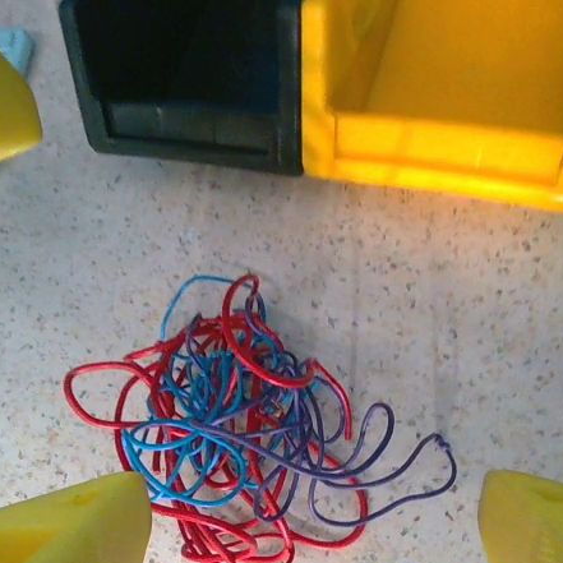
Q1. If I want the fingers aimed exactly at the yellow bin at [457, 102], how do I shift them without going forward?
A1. Right: 7.3 centimeters, up: 5.6 centimeters.

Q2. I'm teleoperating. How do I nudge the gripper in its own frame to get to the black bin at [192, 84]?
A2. Left: 7.0 centimeters, up: 6.2 centimeters, forward: 25.5 centimeters.

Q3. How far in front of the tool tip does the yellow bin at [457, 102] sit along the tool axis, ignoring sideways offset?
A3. 20.0 centimeters.

